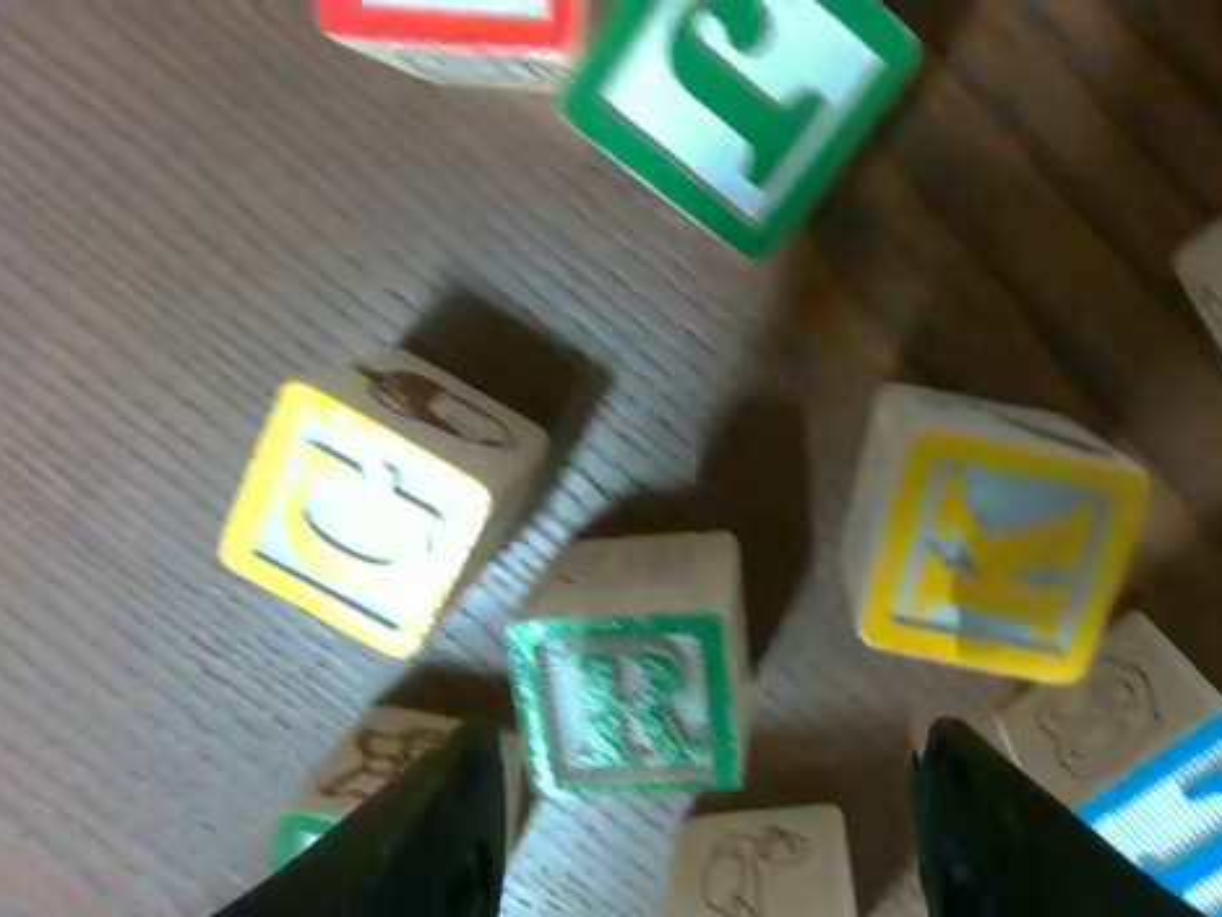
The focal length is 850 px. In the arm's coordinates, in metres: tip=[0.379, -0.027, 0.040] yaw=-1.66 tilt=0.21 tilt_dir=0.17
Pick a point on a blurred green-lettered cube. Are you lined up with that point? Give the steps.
Blurred green-lettered cube: pixel (626, 702)
Where the gripper would land: (702, 682)
Error right in the picture ~ -0.011 m
Error up in the picture ~ -0.003 m
Picture right, in the arm's axes = (cos(yaw), sin(yaw)) = (cos(-1.66), sin(-1.66)) = (-0.089, -0.996)
Picture up, in the arm's axes = (-sin(yaw), cos(yaw)) = (0.996, -0.089)
Move = error right * picture right + error up * picture up = -0.011 * (-0.089, -0.996) + (-0.003) * (0.996, -0.089) = (-0.002, 0.011) m
Goal = tip + move = (0.379, -0.027) + (-0.002, 0.011) = (0.377, -0.016) m
Distance to move = sqrt((-0.002)**2 + 0.011**2) = 0.011 m
Lined up (within 0.02 m)? 0.011 < 0.02, so yes
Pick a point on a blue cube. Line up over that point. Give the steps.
Blue cube: pixel (1218, 821)
Where the gripper would land: (702, 682)
Error right in the picture ~ 0.070 m
Error up in the picture ~ -0.017 m
Picture right, in the arm's axes = (cos(yaw), sin(yaw)) = (cos(-1.66), sin(-1.66)) = (-0.089, -0.996)
Picture up, in the arm's axes = (-sin(yaw), cos(yaw)) = (0.996, -0.089)
Move = error right * picture right + error up * picture up = 0.070 * (-0.089, -0.996) + (-0.017) * (0.996, -0.089) = (-0.023, -0.068) m
Goal = tip + move = (0.379, -0.027) + (-0.023, -0.068) = (0.356, -0.095) m
Distance to move = sqrt((-0.023)**2 + (-0.068)**2) = 0.072 m
Lined up already (within 0.02 m)? 0.072 >= 0.02, so no
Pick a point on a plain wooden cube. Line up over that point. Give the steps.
Plain wooden cube: pixel (759, 874)
Where the gripper would land: (702, 682)
Error right in the picture ~ 0.009 m
Error up in the picture ~ -0.041 m
Picture right, in the arm's axes = (cos(yaw), sin(yaw)) = (cos(-1.66), sin(-1.66)) = (-0.089, -0.996)
Picture up, in the arm's axes = (-sin(yaw), cos(yaw)) = (0.996, -0.089)
Move = error right * picture right + error up * picture up = 0.009 * (-0.089, -0.996) + (-0.041) * (0.996, -0.089) = (-0.042, -0.005) m
Goal = tip + move = (0.379, -0.027) + (-0.042, -0.005) = (0.337, -0.032) m
Distance to move = sqrt((-0.042)**2 + (-0.005)**2) = 0.042 m
Lined up already (within 0.02 m)? 0.042 >= 0.02, so no
